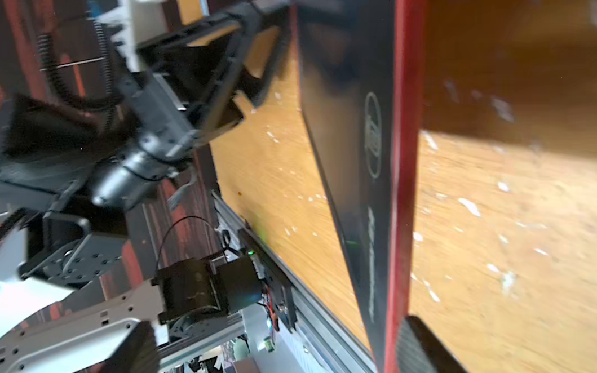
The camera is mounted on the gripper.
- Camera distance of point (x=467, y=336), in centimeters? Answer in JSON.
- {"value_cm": 21.2}
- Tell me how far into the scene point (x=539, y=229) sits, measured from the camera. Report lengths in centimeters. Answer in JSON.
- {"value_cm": 15.5}
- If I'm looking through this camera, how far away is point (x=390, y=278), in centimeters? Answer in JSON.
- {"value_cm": 10.9}
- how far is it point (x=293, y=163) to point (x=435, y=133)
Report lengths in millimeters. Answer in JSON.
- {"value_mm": 193}
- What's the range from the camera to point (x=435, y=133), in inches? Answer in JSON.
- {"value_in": 7.3}
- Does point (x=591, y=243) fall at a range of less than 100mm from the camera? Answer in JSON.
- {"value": false}
